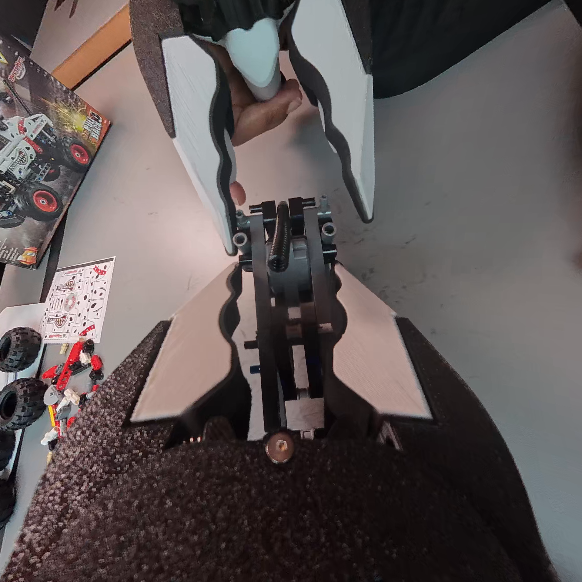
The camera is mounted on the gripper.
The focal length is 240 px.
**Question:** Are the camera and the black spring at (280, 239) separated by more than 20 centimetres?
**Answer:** no

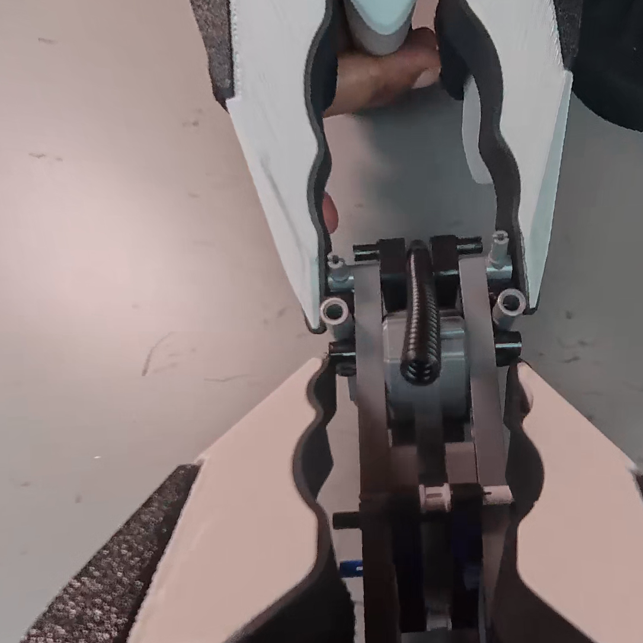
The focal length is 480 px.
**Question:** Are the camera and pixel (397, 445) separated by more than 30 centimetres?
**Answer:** no

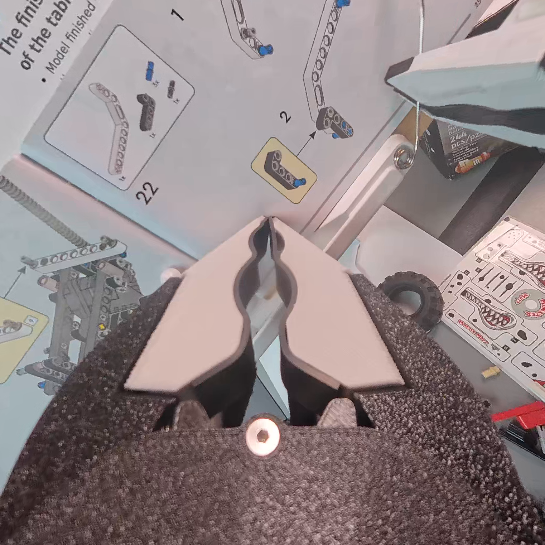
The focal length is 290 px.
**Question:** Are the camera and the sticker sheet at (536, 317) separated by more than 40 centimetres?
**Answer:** no

